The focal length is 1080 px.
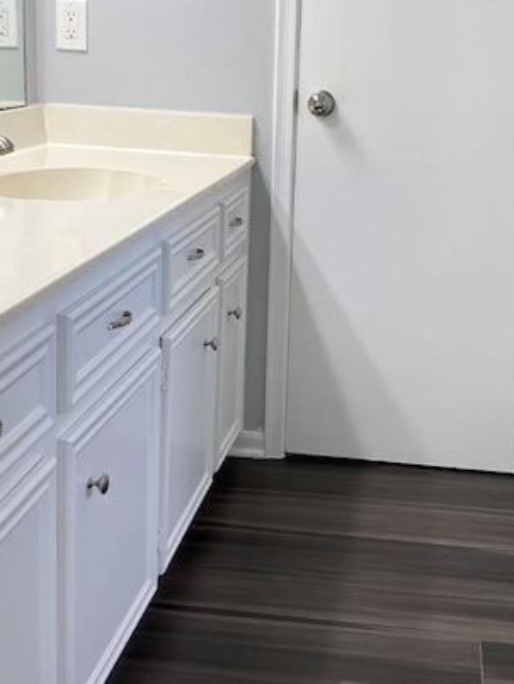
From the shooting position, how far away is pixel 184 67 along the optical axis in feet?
8.91

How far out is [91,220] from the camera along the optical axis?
5.84 feet

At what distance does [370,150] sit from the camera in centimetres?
269

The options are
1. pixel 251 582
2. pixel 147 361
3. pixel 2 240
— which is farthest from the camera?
pixel 251 582

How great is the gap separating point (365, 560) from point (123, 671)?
0.64 meters

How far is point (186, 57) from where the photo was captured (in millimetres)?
2711

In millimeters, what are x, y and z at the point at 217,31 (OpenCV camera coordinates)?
(-101, -783, 2684)

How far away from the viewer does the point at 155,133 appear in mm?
2755

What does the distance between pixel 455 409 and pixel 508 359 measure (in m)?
0.19

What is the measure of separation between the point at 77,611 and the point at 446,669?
0.74 meters

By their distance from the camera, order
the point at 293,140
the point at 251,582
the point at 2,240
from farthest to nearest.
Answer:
the point at 293,140
the point at 251,582
the point at 2,240

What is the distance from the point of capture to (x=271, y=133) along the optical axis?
273 cm

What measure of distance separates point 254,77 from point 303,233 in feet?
1.37

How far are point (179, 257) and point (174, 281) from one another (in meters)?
0.05

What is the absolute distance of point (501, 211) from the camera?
2.68 meters

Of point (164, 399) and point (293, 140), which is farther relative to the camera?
point (293, 140)

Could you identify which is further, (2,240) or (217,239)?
(217,239)

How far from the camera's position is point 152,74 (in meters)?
2.74

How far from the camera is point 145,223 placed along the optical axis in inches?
70.2

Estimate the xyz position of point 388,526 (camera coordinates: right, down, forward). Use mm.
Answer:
(312, 432, 2582)

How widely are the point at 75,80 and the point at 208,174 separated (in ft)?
1.87

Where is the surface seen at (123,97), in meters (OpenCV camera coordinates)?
(-0.34, -0.63, 2.77)

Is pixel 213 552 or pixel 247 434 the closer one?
pixel 213 552
